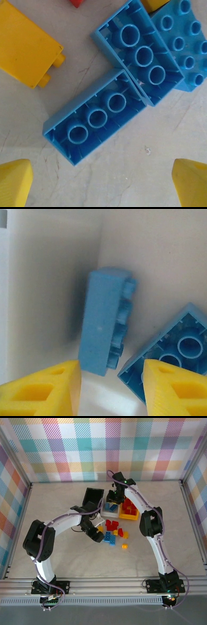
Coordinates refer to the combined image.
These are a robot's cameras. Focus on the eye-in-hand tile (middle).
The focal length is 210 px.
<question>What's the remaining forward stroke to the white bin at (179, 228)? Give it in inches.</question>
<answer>The white bin at (179, 228) is 2.3 in ahead.</answer>
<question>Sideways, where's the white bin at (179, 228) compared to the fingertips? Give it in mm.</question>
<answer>Roughly 41 mm to the right for the white bin at (179, 228).</answer>
